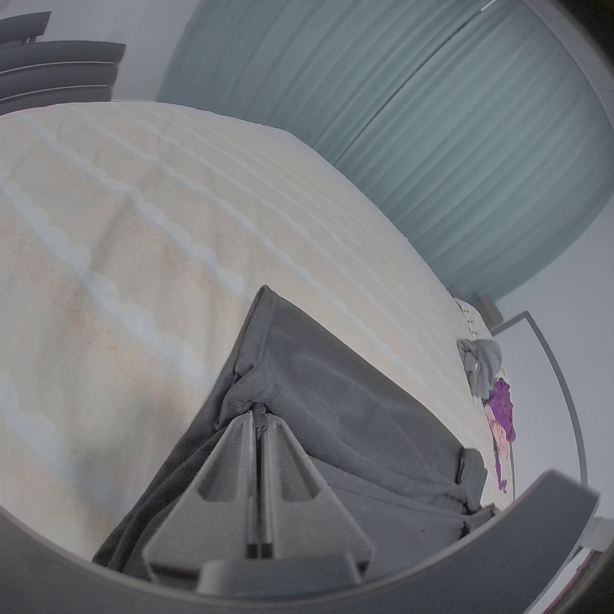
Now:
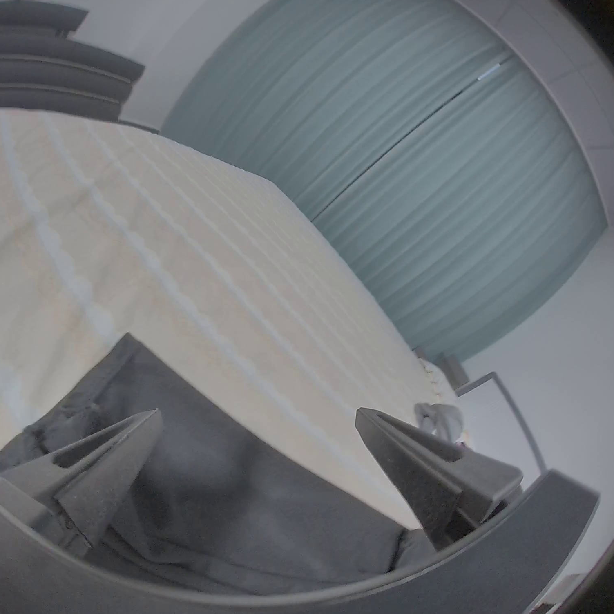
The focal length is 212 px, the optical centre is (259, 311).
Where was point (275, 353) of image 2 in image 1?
[355, 294]
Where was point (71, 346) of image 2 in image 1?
[220, 305]
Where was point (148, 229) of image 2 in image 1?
[227, 194]
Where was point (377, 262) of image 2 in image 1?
[405, 203]
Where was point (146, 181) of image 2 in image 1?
[199, 150]
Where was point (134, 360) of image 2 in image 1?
[279, 306]
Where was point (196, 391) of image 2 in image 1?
[323, 327]
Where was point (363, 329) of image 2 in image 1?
[406, 270]
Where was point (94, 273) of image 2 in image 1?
[208, 239]
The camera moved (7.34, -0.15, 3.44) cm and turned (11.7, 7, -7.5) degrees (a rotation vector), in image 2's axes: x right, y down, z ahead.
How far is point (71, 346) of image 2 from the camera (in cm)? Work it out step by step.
In image 1: (220, 305)
Lens distortion: too large to triangulate
Depth by eye ≈ 10.7 cm
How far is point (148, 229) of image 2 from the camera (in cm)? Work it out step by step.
In image 1: (227, 194)
Lens distortion: too large to triangulate
Depth by eye ≈ 21.4 cm
